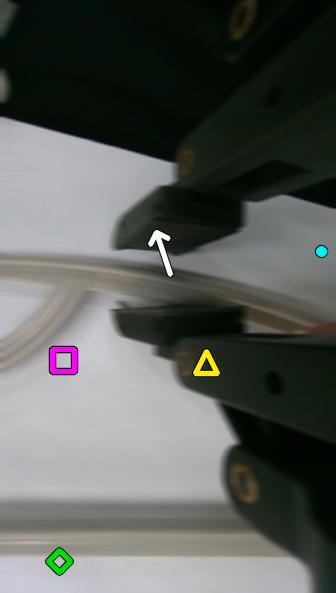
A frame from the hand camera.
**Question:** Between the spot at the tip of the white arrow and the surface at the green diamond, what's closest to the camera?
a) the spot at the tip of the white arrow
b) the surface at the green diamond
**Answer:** a

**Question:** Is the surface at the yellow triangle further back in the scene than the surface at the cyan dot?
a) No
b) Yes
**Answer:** a

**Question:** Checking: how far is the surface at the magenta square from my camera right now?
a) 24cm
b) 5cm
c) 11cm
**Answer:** c

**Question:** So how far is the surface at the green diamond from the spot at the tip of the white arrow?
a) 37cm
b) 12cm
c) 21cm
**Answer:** b

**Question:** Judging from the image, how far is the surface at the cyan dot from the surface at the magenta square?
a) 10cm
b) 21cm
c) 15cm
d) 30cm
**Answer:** a

